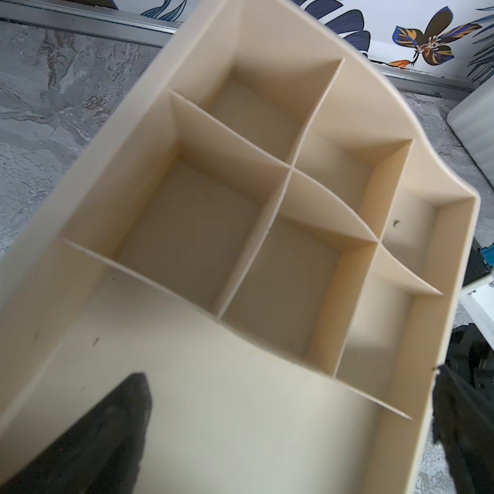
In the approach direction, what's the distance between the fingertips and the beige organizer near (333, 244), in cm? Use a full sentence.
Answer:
The forward distance from the fingertips along the gripper's axis to the beige organizer is 7.2 centimeters.
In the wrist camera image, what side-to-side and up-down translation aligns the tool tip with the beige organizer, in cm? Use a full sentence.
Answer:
The in-plane displacement between the gripper axis and the beige organizer amounts to 2.0 centimeters to the right and 0.4 centimeters up.
